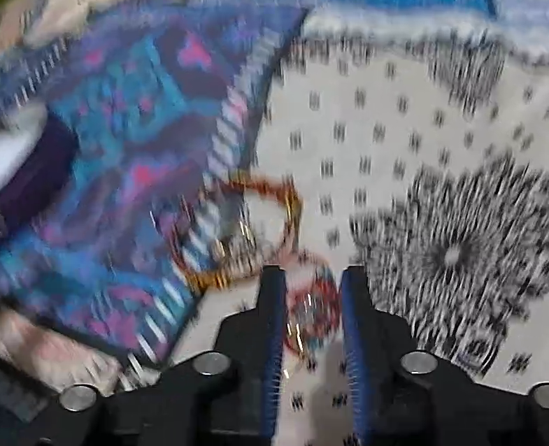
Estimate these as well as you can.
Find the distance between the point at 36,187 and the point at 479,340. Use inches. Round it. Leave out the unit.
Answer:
9
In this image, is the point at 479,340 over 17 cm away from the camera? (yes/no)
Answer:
no
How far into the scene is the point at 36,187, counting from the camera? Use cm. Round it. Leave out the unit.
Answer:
23
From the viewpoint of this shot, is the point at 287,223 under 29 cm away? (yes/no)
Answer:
yes
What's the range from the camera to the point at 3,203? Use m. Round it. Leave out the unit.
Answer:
0.21
